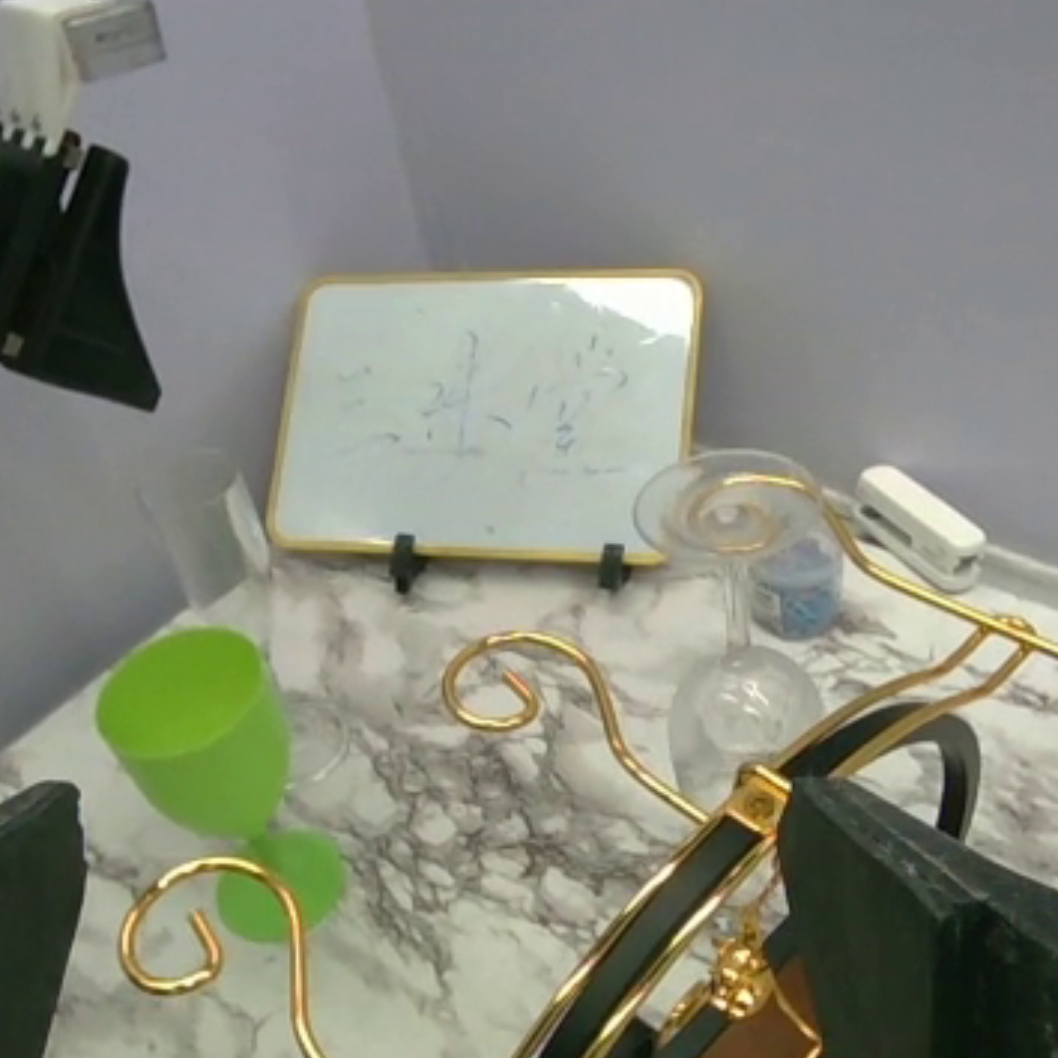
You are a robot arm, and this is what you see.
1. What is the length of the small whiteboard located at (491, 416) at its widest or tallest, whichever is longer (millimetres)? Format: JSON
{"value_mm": 298}
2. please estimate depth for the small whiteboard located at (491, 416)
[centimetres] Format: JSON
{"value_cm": 82.8}
